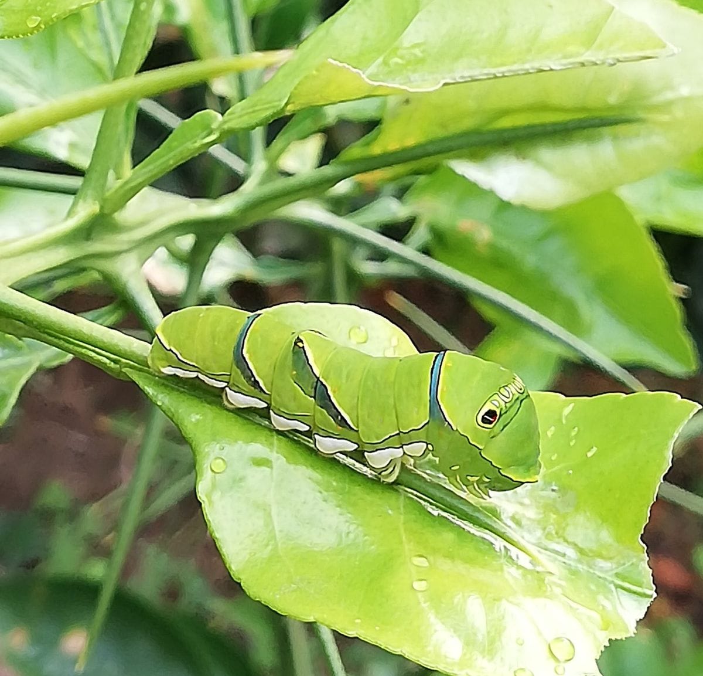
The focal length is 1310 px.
Q1. What's the real length of the caterpillar body segment, longest dimension? Answer in a sentence.
A1. That's around 4.1 centimetres.

